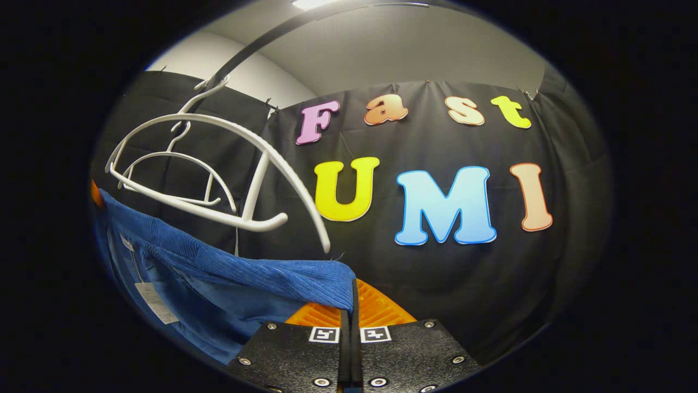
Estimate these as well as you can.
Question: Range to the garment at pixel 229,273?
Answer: About 0.100 metres from the camera.

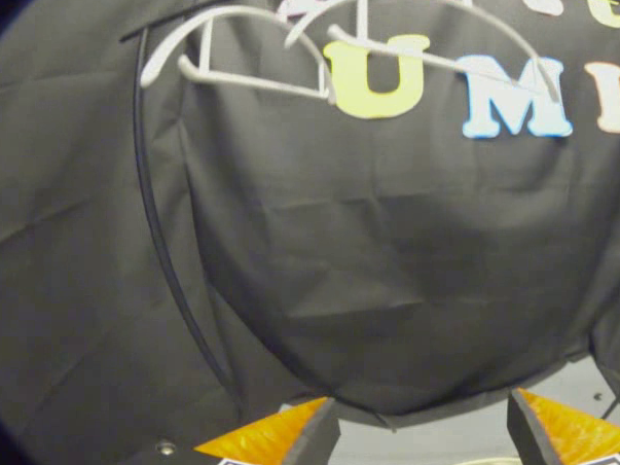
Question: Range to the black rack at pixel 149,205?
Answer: About 0.474 metres from the camera.

